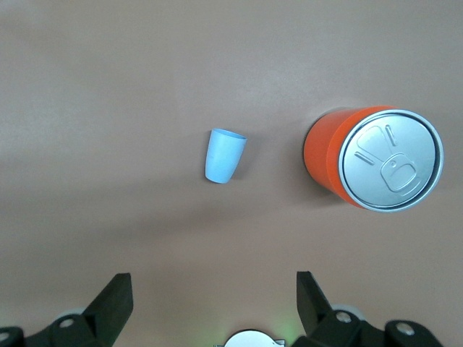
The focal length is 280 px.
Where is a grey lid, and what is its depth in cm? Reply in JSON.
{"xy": [391, 157], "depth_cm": 44.1}
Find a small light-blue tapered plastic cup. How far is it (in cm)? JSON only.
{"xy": [226, 148], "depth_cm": 57.7}
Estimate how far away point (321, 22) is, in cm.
58.7
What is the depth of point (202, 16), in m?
0.587
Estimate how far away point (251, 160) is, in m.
0.644
